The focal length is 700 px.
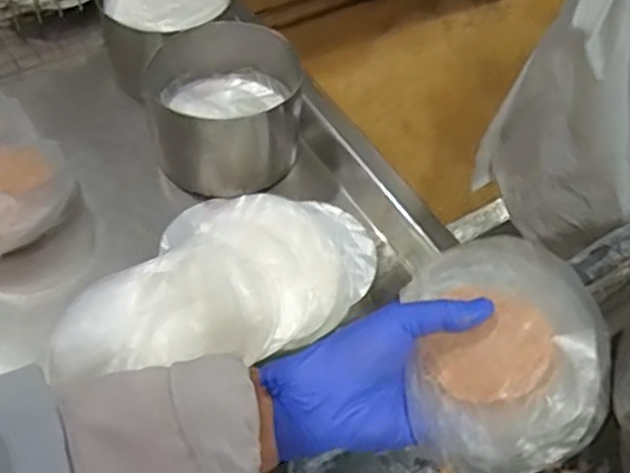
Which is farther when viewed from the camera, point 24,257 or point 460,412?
point 24,257

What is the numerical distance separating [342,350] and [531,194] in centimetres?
76.4

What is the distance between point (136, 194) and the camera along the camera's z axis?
0.705 m

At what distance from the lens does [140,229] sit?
26.42 inches

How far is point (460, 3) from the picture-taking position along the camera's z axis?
7.319 ft

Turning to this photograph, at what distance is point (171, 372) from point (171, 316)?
0.584 feet

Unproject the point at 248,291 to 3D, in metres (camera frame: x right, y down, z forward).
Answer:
(-0.056, 0.045, 0.589)

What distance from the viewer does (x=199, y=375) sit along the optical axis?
1.299ft

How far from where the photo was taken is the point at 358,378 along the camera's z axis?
1.348 feet

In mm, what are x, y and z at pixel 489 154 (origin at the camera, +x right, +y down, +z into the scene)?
(283, -137, 1166)

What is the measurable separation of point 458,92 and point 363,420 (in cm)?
162.8

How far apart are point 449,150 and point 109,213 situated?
49.83 inches

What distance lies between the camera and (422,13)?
2215 mm

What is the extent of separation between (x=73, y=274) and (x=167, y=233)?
9.1cm

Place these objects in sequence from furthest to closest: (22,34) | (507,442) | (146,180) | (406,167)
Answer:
(406,167)
(22,34)
(146,180)
(507,442)

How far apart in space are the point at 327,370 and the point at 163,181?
36.0 cm

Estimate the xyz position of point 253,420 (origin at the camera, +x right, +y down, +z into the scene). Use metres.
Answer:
(-0.034, 0.097, 0.388)

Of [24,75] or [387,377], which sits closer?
[387,377]

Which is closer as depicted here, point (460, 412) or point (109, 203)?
point (460, 412)

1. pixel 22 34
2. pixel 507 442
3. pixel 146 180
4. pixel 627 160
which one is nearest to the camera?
pixel 507 442

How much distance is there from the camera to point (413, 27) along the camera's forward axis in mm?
2087

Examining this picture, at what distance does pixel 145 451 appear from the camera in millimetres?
364

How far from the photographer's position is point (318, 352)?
1.377 feet
